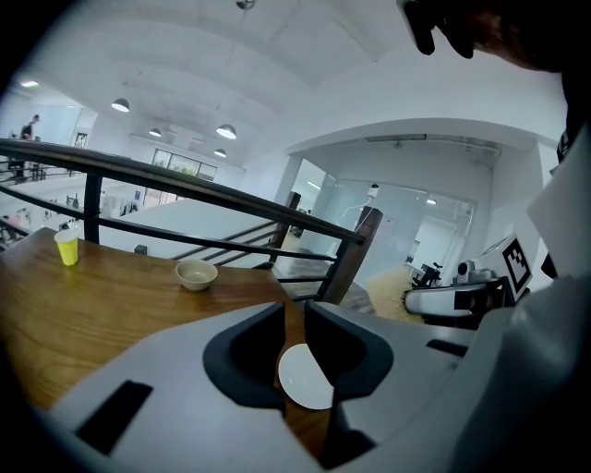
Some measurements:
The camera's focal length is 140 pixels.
farther one between the spot at column 366, row 166 and the dark railing located at column 186, row 189: spot at column 366, row 166
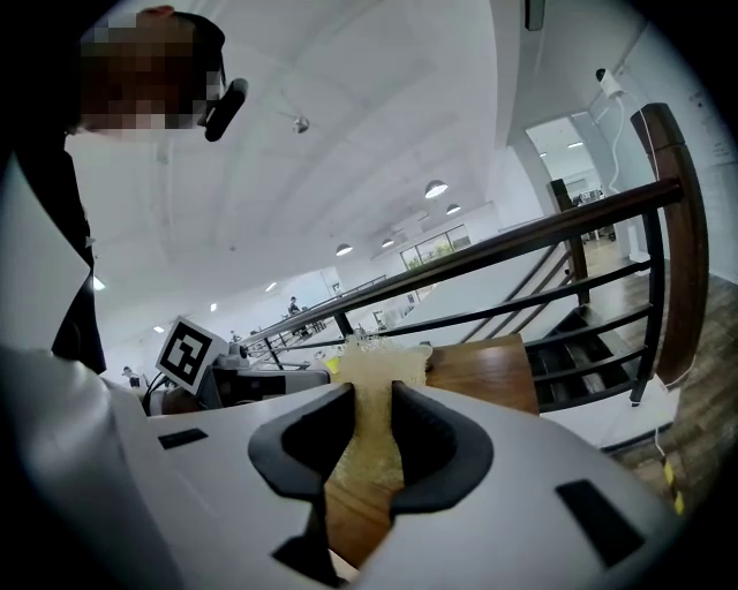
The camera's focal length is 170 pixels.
farther one between the spot at column 430, row 146 and the sponge located at column 375, row 428: spot at column 430, row 146
